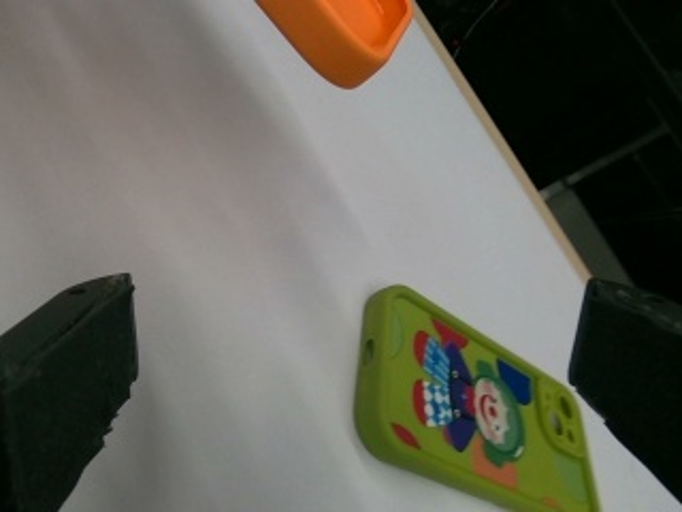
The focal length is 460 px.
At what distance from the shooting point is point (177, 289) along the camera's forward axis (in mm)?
151

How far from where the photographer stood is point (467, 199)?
1.052ft

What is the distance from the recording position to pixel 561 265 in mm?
371

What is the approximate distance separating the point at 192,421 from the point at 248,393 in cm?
2.1

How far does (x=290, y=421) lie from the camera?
0.516 ft

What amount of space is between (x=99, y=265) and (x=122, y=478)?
0.061 meters

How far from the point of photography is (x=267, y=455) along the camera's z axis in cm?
14.6

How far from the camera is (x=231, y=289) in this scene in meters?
0.164

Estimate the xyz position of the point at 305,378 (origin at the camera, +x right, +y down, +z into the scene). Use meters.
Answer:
(-0.013, 0.045, 0.169)

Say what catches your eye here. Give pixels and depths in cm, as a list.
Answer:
- green phone case (478, 410): 21.1 cm

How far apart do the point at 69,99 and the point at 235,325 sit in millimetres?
98

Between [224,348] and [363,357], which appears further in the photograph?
[363,357]

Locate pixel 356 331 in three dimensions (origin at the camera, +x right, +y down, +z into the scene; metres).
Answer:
(0.006, 0.032, 0.197)

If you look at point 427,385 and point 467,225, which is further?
point 467,225

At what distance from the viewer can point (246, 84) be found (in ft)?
0.724

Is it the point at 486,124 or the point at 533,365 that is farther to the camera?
the point at 486,124

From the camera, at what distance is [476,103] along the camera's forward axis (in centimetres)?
42.1

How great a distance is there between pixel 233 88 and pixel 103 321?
16.8 centimetres
